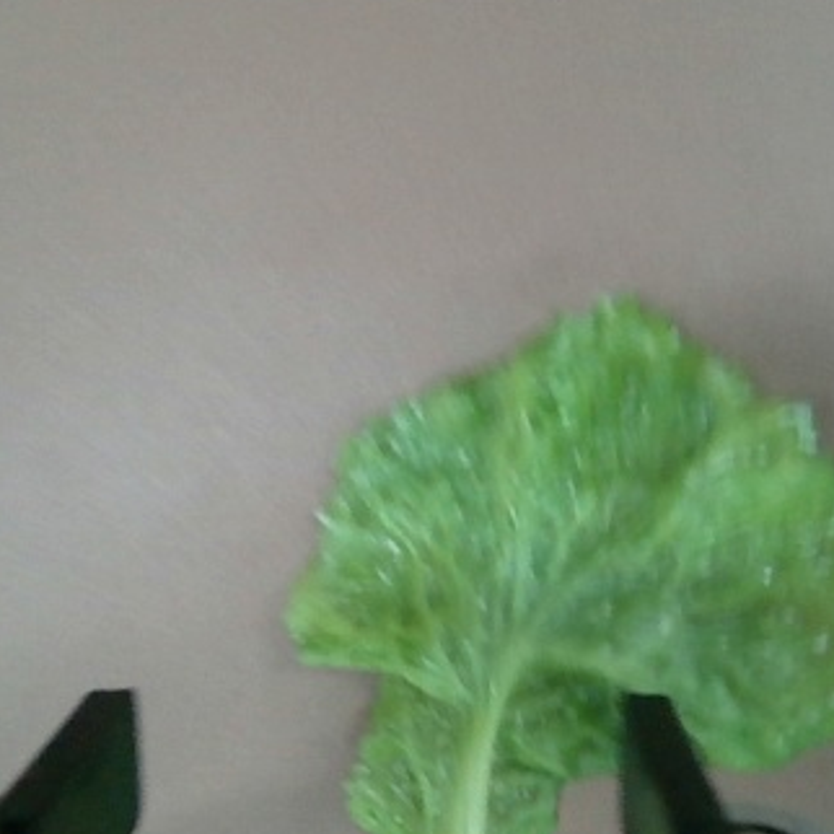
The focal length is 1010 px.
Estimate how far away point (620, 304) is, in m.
0.241
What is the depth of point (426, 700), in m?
0.238
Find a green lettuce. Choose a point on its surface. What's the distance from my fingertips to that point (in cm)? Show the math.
Where the fingertips would meet: pixel (377, 766), depth ≈ 16.4 cm
Green lettuce: pixel (584, 524), depth ≈ 23.3 cm
Ahead = object depth - fingertip depth = 23.3 - 16.4 = 6.9 cm
Right of the fingertips ≈ 4.4 cm
Down from the fingertips ≈ -3.0 cm
Straight-line distance = sqrt(ahead^2 + right^2 + down^2) = sqrt(6.9^2 + 4.4^2 + (-3.0)^2) = 8.7 cm
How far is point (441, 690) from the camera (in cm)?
23.3
